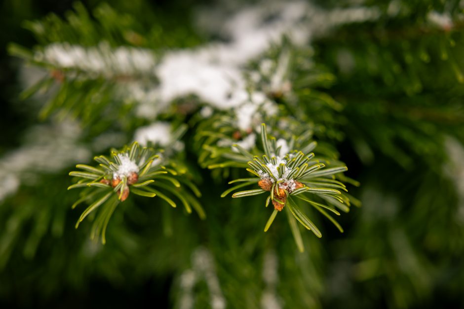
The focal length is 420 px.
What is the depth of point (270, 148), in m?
0.13
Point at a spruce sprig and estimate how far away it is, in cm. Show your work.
Pixel: (129, 181)
Edge pixels: (67, 188), (192, 183)
Apparent size = √((192 - 67)² + (188 - 183)²) = 125 px
True size ≈ 3.9 cm
Distance from the camera = focal length × true size / apparent size = 420 × 3.9 / 125 = 13.1 cm
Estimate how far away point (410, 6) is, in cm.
17.4
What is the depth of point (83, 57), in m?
0.18
